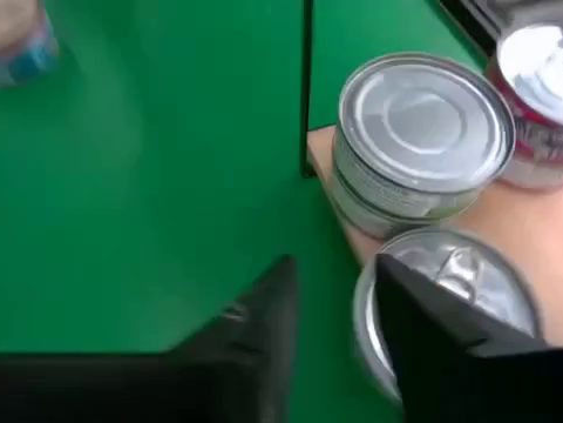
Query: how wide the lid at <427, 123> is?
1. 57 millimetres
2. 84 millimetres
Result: 2
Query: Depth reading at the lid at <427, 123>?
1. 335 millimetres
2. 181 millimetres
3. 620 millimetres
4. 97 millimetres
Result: 2
